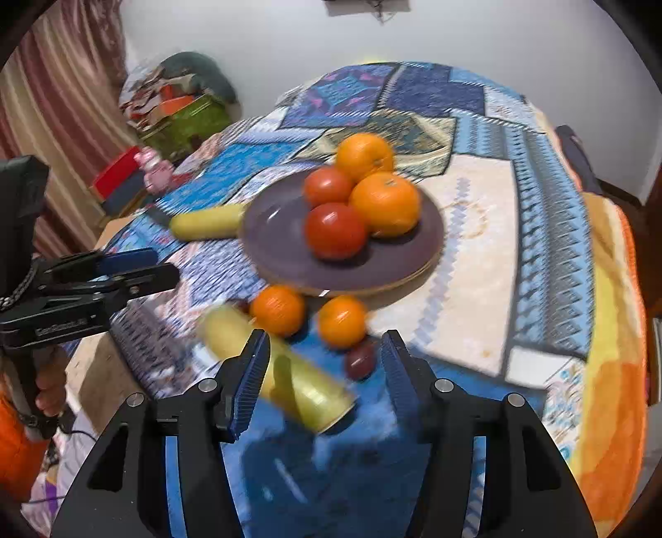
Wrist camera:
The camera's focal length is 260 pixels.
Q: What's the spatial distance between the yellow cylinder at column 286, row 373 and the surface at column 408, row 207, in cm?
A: It comes to 15.7 cm.
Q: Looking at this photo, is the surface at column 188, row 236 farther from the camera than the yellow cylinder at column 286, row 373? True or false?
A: True.
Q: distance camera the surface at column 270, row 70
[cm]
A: The surface at column 270, row 70 sits about 111.8 cm away.
